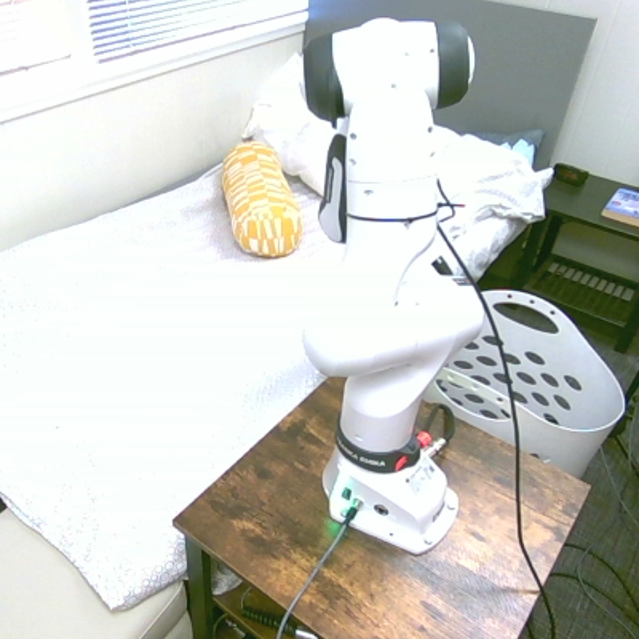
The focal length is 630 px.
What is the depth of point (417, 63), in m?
0.746
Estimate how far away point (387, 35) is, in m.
0.751
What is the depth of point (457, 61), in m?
0.744
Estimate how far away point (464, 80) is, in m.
0.764
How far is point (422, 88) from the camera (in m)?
0.762
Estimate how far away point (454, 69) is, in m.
0.747
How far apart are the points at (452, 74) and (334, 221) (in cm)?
40.4
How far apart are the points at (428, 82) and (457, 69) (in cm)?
3.5
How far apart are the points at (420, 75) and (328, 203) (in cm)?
37.4
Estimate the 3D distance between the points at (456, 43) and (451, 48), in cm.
0.8
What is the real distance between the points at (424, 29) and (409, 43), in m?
0.026
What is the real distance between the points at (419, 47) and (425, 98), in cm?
5.9
